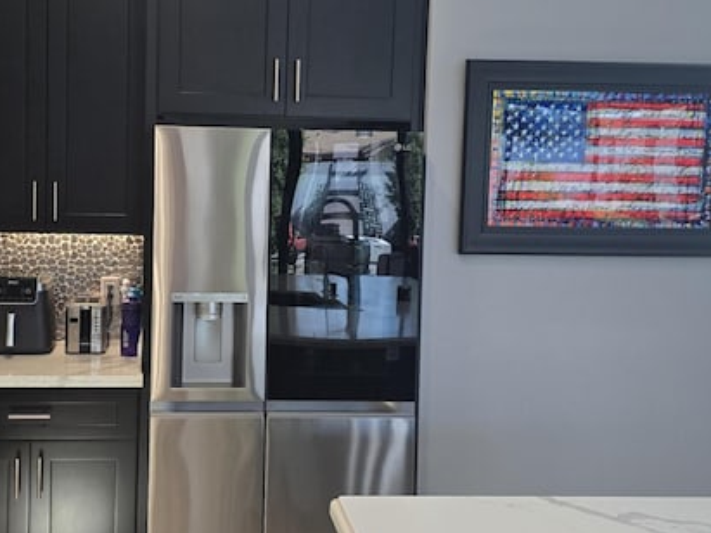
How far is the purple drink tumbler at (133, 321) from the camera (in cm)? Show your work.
Edge pixels: (132, 292), (130, 358)
Actual span ≈ 24.6 cm
Apparent span = √((132 - 130)² + (358 - 292)²) = 66 px
Focal length ≈ 1050 px
Depth = focal length × actual span / apparent span = 1050 × 24.6 / 66 = 391.4 cm
